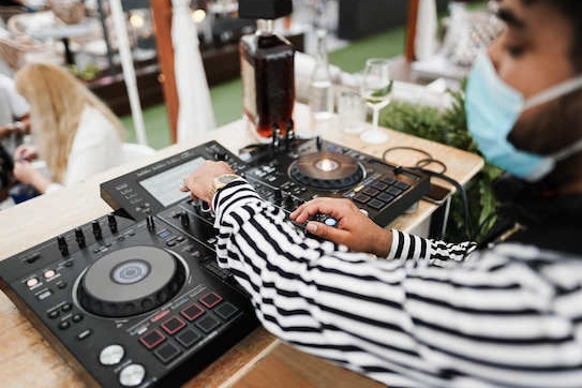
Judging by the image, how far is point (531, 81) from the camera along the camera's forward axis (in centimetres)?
48

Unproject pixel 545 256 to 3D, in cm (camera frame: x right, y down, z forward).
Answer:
(25, 6, 45)

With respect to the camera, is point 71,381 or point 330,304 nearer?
point 330,304

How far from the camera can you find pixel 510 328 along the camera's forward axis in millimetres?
430

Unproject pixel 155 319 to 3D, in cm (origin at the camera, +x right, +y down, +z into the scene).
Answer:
(-19, 18, 65)

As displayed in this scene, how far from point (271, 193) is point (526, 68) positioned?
571mm

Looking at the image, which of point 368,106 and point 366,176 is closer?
point 366,176

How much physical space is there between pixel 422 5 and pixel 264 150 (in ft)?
15.2

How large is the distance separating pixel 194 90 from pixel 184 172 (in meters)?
1.74

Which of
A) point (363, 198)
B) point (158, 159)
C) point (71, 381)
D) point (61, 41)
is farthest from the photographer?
point (61, 41)

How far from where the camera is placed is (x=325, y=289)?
557 mm

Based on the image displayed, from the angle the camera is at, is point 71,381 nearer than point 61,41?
Yes

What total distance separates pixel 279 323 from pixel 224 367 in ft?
0.43

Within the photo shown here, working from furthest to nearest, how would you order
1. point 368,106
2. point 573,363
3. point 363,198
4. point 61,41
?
point 61,41, point 368,106, point 363,198, point 573,363

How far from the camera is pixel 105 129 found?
6.08ft

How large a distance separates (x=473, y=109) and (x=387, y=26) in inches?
279

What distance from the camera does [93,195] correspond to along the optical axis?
3.63 feet

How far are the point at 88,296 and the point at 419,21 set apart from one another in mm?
5247

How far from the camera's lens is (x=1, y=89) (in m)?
2.38

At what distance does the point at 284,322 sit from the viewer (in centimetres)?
59

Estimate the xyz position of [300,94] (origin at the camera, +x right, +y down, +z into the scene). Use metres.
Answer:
(0.05, -0.52, 2.38)

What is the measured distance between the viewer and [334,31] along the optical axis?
282 inches

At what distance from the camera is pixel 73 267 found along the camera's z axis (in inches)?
29.4
